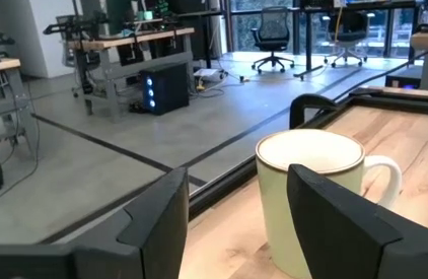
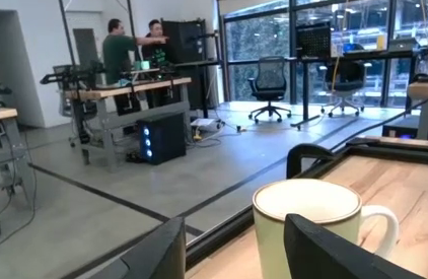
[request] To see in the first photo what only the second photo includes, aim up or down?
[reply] Up.
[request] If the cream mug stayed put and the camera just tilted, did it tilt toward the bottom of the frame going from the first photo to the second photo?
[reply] No.
